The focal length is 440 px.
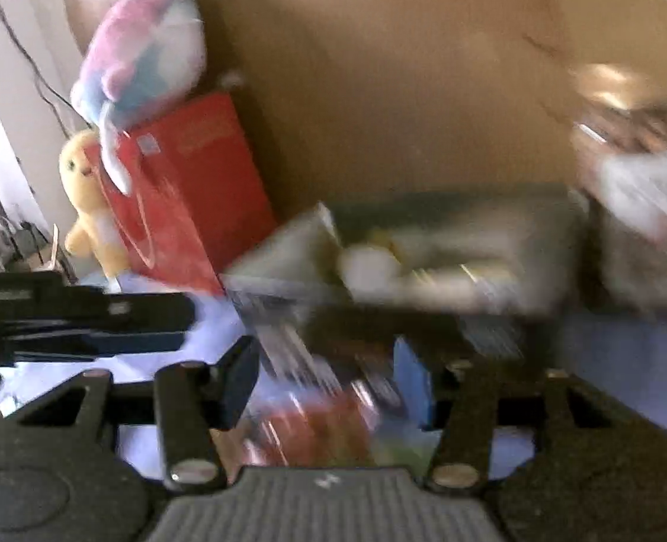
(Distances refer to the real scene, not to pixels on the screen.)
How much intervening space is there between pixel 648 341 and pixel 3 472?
282 millimetres

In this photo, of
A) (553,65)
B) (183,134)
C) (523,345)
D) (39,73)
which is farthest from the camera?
(39,73)

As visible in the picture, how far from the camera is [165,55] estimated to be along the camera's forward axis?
0.37 m

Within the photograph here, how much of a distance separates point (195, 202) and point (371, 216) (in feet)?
0.63

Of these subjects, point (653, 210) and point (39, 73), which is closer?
point (653, 210)

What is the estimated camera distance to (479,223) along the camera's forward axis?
0.879ft

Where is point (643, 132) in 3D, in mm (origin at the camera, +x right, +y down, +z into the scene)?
(156, -66, 172)

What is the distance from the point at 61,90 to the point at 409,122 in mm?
704

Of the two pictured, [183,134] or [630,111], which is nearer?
[630,111]

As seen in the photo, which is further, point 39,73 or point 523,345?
point 39,73

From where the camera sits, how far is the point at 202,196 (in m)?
0.43

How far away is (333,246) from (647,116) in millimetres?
242

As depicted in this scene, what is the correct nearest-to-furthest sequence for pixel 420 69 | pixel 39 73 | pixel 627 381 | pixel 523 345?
pixel 523 345, pixel 627 381, pixel 420 69, pixel 39 73

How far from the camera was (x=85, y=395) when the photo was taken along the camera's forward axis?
0.248 ft

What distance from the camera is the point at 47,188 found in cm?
71.7

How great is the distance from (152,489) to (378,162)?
374 mm

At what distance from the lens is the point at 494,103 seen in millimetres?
302

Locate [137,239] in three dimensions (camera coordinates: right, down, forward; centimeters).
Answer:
(-25.0, -3.8, 52.3)

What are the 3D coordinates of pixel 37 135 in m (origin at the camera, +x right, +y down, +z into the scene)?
(-0.575, -0.253, 0.686)

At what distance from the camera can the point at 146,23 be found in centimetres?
34.8

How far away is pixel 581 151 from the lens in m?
0.21

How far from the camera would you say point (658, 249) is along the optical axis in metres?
0.19

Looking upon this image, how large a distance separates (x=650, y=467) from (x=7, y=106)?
3.144 ft
